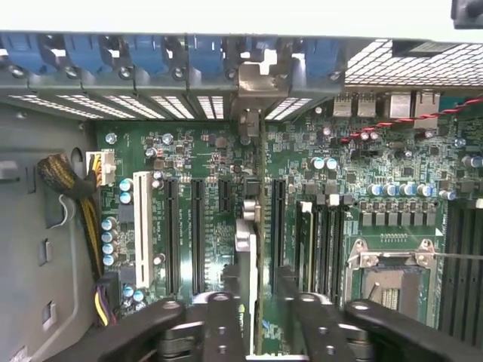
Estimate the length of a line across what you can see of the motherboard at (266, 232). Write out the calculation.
Physical span ≈ 27.7 cm
Edges: (103, 242), (447, 221)
Apparent span = sqrt((447 - 103)^2 + (242 - 221)^2) = 345 px
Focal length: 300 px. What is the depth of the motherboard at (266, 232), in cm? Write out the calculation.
Depth = focal length * physical span / apparent span = 300 * 27.7 / 345 = 24.1 cm
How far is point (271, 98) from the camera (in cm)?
12.6
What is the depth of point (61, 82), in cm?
11.5
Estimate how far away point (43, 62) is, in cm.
10.6
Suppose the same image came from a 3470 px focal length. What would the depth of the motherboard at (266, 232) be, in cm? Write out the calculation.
Depth = focal length * physical span / apparent span = 3470 * 27.7 / 345 = 278.6 cm
